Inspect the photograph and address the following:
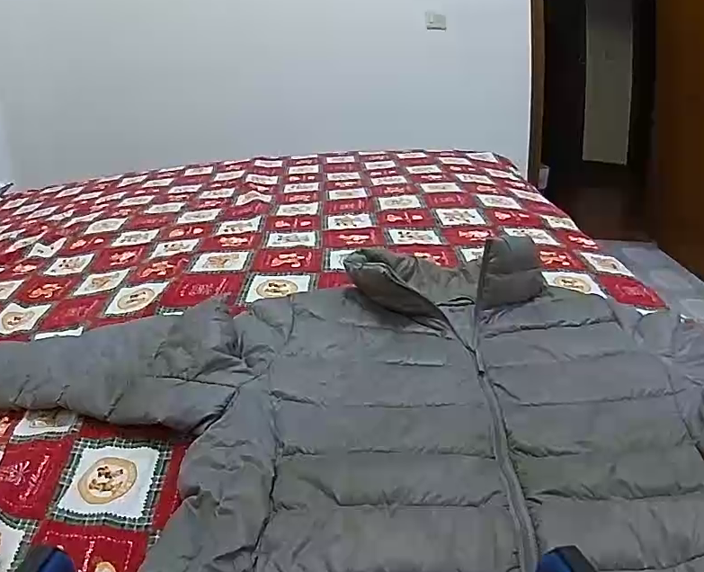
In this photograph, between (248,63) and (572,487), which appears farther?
(248,63)

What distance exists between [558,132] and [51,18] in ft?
10.884

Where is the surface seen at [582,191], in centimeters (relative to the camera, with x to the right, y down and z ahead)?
(156.0, -69.2, 351.0)

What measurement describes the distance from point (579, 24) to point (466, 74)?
1.989 m

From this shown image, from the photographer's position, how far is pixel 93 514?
1.121ft

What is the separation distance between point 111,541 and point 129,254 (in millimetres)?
630

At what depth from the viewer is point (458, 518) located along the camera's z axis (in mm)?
318

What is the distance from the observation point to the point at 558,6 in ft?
11.322

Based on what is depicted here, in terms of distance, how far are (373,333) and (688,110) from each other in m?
2.521

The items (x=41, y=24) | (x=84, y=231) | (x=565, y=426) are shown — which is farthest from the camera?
(x=41, y=24)

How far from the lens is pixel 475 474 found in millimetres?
355

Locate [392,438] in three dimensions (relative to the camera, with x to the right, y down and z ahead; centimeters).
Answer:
(3.1, 11.1, 39.4)

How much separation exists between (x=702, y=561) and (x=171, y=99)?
2467mm

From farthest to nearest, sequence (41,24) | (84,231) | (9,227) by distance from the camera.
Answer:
(41,24)
(9,227)
(84,231)

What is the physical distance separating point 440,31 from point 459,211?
1.608 meters

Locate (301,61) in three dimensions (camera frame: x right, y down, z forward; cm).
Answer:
(-19.6, -98.0, 225.0)

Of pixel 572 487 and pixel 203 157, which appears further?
pixel 203 157

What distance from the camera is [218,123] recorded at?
2.327 metres

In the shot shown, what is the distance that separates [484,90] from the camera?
232.7 cm

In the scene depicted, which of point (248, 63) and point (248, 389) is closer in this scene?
point (248, 389)

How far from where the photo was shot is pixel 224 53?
2.214 m

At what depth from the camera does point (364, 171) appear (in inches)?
52.46

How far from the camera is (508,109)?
93.11 inches
